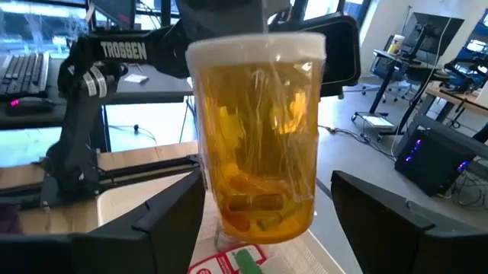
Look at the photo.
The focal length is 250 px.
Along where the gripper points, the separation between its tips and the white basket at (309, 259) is 235 mm.
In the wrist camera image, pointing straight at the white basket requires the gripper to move down.
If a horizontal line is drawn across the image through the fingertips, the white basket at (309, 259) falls below it.
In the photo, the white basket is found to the right of the gripper.
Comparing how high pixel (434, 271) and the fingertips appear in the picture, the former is lower.
